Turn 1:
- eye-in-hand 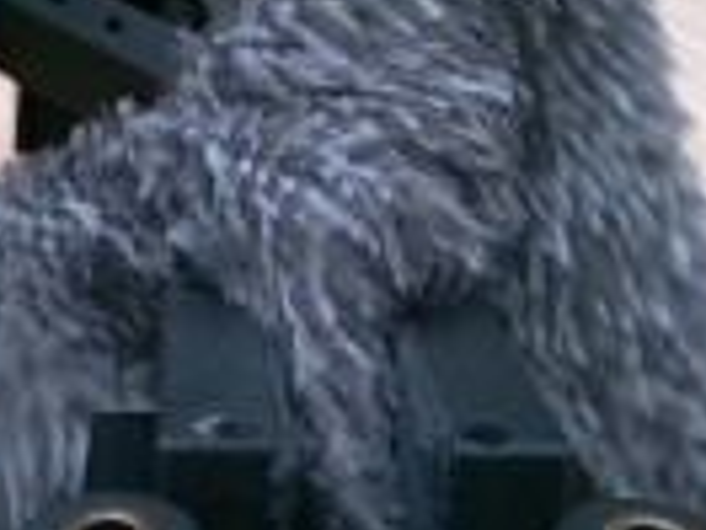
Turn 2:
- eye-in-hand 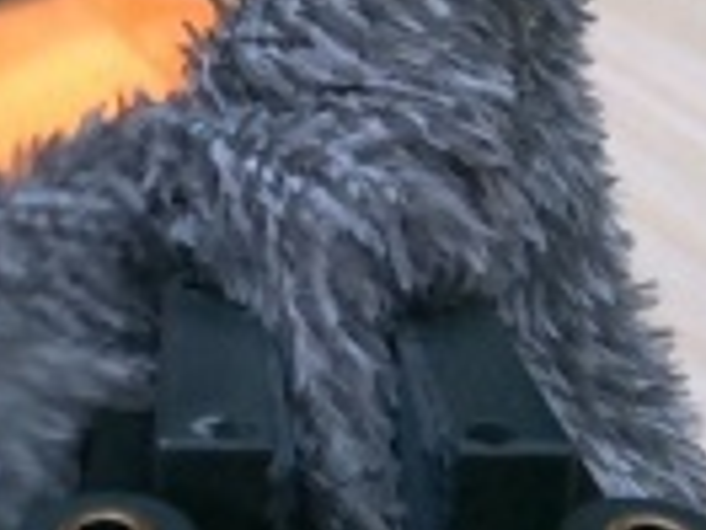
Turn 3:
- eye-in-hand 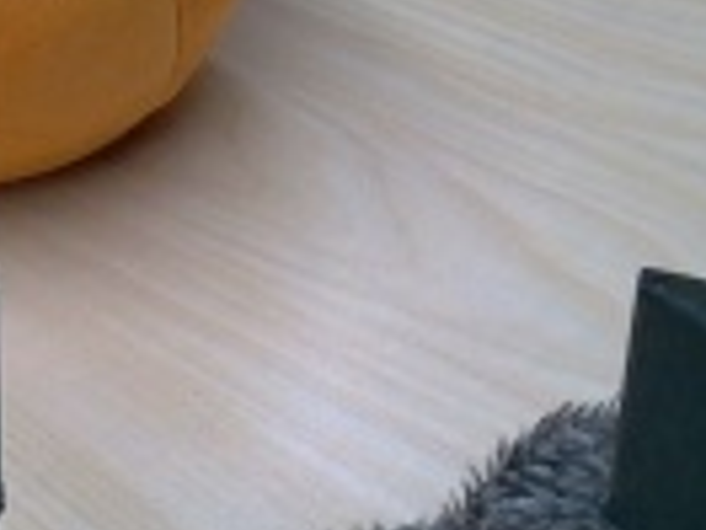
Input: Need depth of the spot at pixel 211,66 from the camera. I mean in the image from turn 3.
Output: 10.8 inches
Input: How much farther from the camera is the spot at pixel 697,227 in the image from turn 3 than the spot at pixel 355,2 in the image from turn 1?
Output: 5.1 inches
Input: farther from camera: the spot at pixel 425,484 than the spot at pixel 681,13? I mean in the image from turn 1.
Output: No
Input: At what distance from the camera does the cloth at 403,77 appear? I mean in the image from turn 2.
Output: 3.8 inches
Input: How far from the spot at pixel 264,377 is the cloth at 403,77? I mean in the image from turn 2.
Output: 1.2 inches
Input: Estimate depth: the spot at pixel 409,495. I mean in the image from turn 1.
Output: 3.2 inches
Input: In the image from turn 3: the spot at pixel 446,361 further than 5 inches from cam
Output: Yes
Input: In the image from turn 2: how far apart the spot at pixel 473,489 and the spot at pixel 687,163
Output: 11.6 inches
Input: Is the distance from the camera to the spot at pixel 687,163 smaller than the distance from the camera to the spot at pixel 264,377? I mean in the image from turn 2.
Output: No
